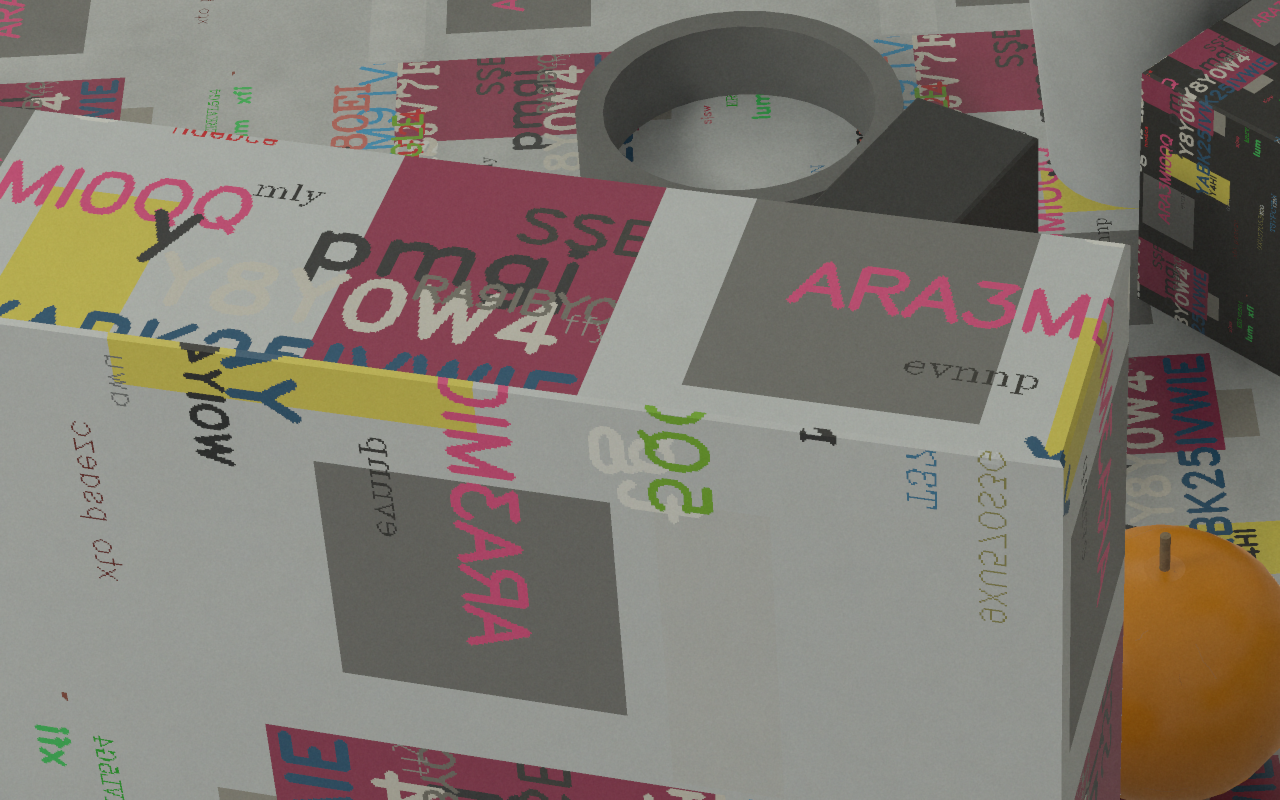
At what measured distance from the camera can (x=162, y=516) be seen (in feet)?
2.508

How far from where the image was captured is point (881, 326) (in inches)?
28.73

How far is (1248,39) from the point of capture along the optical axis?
1153mm

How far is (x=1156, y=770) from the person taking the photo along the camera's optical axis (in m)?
1.020

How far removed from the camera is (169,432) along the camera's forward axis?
0.751 m

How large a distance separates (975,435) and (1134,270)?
505 millimetres

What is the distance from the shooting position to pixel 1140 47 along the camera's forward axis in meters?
1.182

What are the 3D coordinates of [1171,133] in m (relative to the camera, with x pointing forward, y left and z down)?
(1.149, -0.138, -0.069)

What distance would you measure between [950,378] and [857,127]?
54.6 cm

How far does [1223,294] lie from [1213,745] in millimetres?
186

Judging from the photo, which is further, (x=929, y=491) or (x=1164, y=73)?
(x=1164, y=73)

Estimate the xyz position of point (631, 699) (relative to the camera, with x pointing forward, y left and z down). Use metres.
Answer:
(0.762, 0.001, 0.052)

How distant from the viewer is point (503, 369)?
0.727 m

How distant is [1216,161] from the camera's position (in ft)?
3.745

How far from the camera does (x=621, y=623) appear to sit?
2.464 ft

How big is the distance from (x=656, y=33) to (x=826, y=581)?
0.546 m

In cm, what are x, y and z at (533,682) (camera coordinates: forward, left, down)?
(76.6, 1.8, 4.9)

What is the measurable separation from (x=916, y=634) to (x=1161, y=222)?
1.490 ft

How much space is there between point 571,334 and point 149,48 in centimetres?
60.0

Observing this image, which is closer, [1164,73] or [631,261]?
[631,261]
